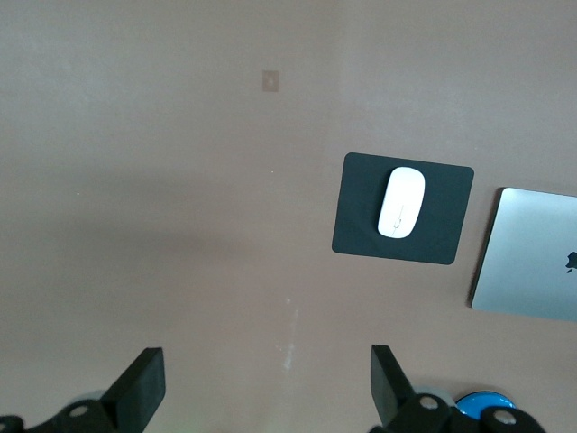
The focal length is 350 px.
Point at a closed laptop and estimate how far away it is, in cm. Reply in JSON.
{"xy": [532, 257], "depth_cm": 57.5}
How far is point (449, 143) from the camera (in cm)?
53.8
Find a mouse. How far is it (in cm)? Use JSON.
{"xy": [401, 202], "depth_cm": 54.2}
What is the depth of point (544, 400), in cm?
64.3
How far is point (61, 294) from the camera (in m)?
0.58
